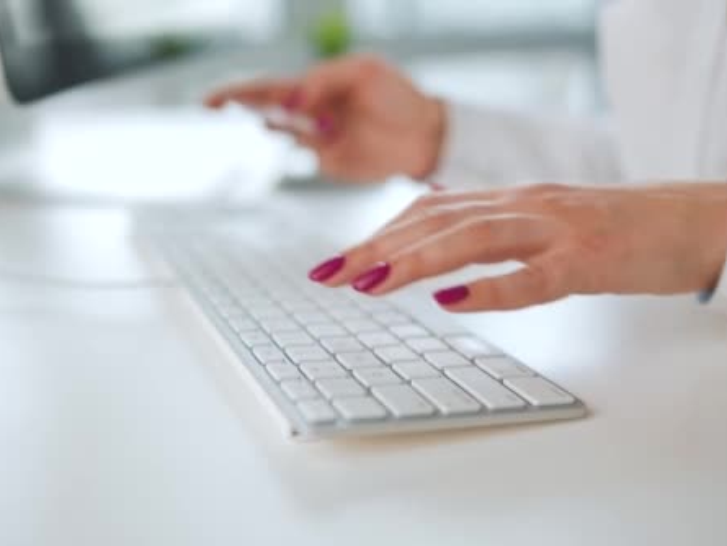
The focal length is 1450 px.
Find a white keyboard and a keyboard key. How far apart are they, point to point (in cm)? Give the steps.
White keyboard: at (343, 340), depth ≈ 63.4 cm
Keyboard key: at (486, 389), depth ≈ 58.5 cm
Offset across the image ≈ 6.1 cm
Depth offset = 63.4 − 58.5 = 4.9 cm
Straight-line distance = √(offset across the image² + depth offset²) = √(6.1² + 4.9²) = 7.8 cm
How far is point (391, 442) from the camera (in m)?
0.561
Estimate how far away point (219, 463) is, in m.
0.552
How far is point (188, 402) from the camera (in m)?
0.610
